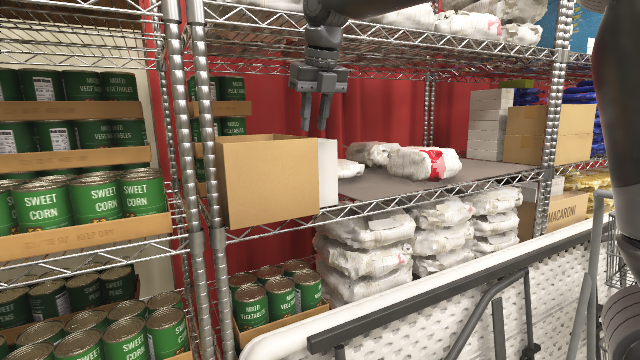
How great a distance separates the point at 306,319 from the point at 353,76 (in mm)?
1163

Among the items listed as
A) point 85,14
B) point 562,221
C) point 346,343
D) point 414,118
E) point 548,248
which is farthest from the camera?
point 414,118

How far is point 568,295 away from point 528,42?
100.4 centimetres

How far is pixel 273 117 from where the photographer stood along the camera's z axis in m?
1.348

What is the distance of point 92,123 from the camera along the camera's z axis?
0.744 m

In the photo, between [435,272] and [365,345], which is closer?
[365,345]

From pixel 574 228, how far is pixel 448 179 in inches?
27.90

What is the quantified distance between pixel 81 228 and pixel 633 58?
771 millimetres

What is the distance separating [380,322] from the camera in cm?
77.1

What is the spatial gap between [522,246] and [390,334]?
0.630 m

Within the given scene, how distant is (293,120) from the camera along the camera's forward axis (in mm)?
1456

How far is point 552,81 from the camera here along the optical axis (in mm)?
1109

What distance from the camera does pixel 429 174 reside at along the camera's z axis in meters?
0.941

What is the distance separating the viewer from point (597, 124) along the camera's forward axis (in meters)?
1.391

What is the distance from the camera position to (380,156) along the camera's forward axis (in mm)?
1198

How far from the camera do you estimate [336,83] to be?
62.1 cm

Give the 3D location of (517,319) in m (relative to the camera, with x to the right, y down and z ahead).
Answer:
(0.701, 0.495, 1.104)

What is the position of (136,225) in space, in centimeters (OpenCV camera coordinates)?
(-34.0, 8.4, 57.6)

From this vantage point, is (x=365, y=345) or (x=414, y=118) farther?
(x=414, y=118)

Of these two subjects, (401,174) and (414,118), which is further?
(414,118)

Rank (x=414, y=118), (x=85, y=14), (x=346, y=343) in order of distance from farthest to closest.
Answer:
(x=414, y=118)
(x=346, y=343)
(x=85, y=14)

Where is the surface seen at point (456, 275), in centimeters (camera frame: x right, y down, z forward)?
(41.2, 28.8, 93.9)

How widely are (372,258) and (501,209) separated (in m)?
0.593
